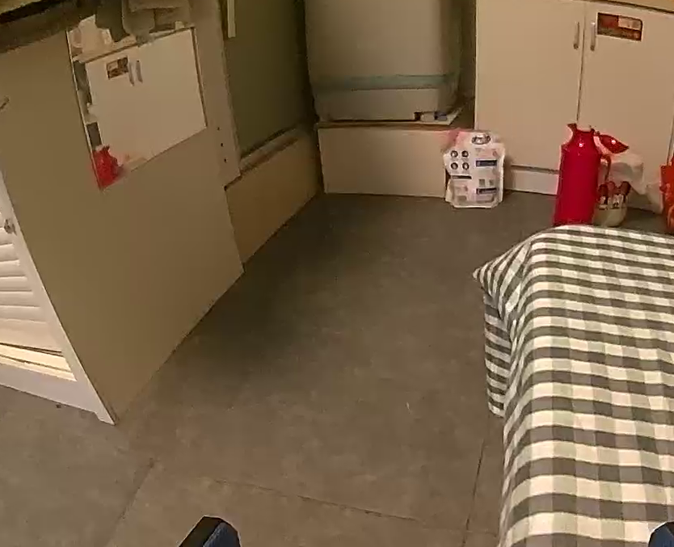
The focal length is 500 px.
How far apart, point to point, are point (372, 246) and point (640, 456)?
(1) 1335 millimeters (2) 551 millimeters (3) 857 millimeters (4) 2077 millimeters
1

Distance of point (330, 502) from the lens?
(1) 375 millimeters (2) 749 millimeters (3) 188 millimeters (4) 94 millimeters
2

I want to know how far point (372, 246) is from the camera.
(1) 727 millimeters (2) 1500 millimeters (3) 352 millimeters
2

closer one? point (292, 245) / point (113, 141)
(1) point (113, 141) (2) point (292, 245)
1

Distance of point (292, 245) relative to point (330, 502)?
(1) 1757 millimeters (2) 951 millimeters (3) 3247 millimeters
2

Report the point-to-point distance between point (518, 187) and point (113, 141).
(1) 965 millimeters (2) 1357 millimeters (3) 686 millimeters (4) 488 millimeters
2

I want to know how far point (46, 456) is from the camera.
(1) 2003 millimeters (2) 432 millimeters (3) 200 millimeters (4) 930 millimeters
4

